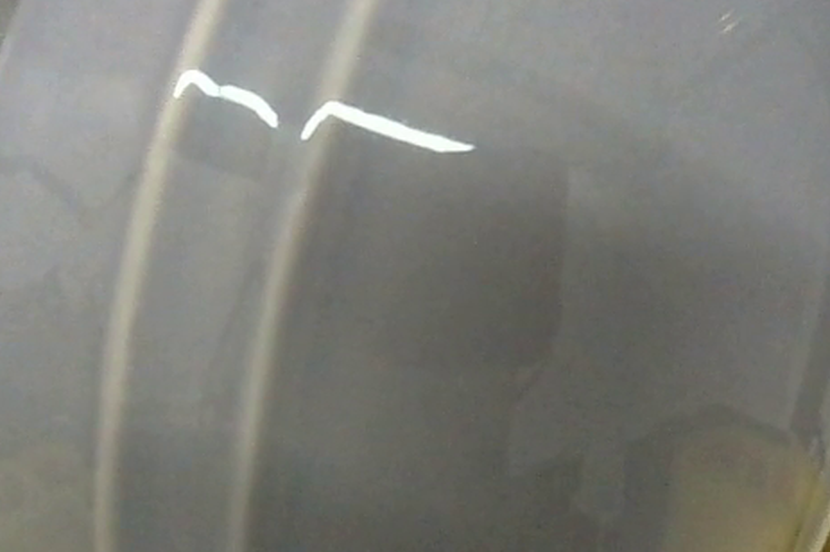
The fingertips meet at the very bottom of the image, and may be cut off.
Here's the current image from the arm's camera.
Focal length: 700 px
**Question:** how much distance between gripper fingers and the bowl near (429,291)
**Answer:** I'd put it at 0.053 metres.

